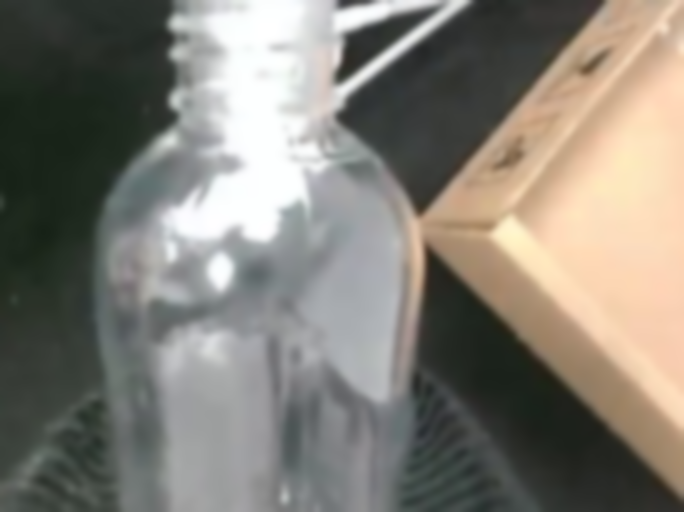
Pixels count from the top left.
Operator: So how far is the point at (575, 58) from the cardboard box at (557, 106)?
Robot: 2.6 cm
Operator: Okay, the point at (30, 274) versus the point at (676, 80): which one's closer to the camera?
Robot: The point at (30, 274)
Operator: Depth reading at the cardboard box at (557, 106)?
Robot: 19.4 cm
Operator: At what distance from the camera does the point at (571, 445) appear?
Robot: 23.7 cm
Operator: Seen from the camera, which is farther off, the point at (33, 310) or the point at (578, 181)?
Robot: The point at (578, 181)
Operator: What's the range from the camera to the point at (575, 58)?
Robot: 21.1 cm
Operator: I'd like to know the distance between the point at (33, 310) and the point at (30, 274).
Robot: 1.0 cm
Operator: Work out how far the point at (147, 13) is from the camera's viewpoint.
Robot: 19.7 cm
